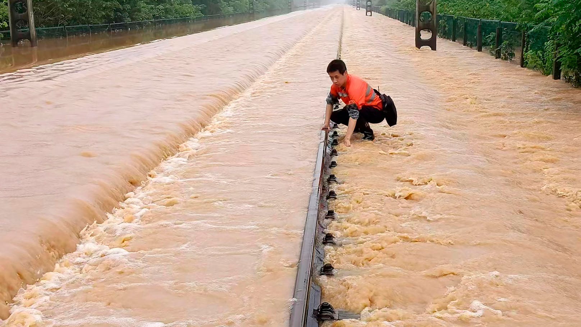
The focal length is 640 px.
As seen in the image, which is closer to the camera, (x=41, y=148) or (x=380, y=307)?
(x=380, y=307)

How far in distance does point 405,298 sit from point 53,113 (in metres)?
7.84

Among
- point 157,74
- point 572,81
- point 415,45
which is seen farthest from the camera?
point 415,45

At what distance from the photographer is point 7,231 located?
4875 millimetres

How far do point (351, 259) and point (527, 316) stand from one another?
4.10ft

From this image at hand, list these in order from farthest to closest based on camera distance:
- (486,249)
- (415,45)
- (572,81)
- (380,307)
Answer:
1. (415,45)
2. (572,81)
3. (486,249)
4. (380,307)

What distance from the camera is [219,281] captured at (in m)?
4.28

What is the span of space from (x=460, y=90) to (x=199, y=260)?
9498 mm

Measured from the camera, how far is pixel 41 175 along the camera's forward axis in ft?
21.3

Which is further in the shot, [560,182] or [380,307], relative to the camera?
[560,182]

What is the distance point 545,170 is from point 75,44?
23977 mm

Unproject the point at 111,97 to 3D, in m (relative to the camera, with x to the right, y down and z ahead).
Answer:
(-3.32, -1.22, 11.81)

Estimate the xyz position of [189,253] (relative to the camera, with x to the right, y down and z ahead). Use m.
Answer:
(-0.75, 0.67, 4.73)

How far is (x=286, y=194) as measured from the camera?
6102 mm

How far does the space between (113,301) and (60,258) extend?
948 mm

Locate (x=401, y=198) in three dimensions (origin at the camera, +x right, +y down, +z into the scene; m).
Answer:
(1.02, 0.32, 5.82)

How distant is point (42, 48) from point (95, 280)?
75.0ft

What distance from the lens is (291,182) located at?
21.3 feet

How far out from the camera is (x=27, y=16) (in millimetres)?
25125

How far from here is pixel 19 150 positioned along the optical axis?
7.65m

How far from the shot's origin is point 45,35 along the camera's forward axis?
28578mm

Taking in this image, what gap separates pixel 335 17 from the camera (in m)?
68.2

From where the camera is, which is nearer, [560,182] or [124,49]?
[560,182]
